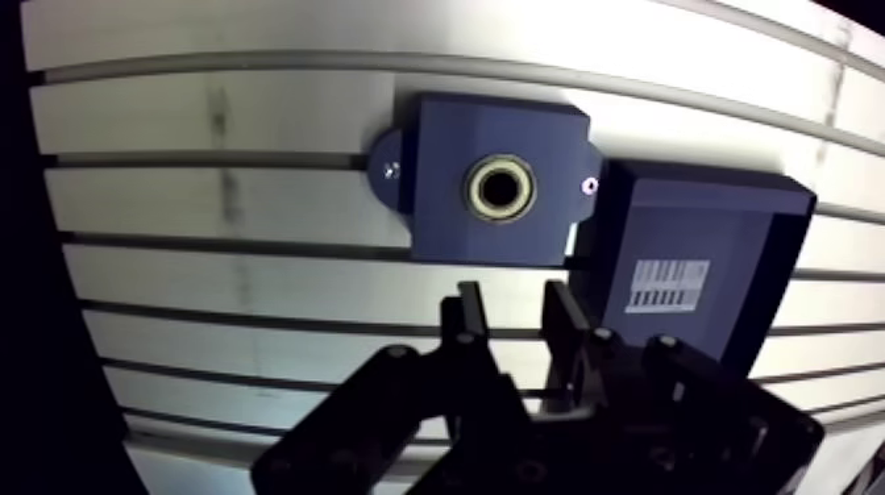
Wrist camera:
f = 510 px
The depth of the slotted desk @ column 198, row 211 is 25 cm.
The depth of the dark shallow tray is 24 cm.
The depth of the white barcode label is 27 cm.
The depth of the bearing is 22 cm.
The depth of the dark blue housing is 21 cm.
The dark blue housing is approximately 8 cm in width.
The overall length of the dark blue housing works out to 11 cm.
